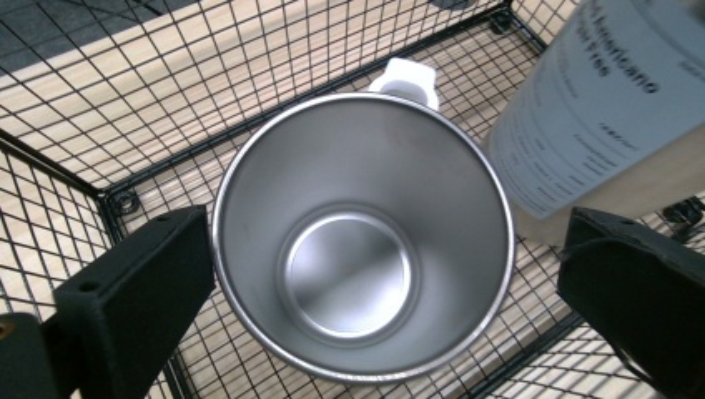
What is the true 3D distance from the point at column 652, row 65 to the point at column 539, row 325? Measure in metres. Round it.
The vector from the point at column 652, row 65 to the point at column 539, row 325 has a length of 0.15 meters.
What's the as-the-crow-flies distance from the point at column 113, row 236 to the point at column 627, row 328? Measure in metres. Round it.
From the point at column 113, row 236 to the point at column 627, row 328 it is 0.23 meters.
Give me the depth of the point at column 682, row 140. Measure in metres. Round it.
The distance between the lens and the point at column 682, row 140 is 0.11 meters.
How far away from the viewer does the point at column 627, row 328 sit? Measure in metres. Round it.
The depth at the point at column 627, row 328 is 0.07 meters.
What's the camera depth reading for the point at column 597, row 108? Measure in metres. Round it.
The point at column 597, row 108 is at a depth of 0.12 meters.
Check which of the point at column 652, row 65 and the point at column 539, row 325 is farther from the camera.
Measured from the camera, the farther of the point at column 652, row 65 and the point at column 539, row 325 is the point at column 539, row 325.
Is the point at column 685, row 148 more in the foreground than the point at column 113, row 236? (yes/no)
Yes.
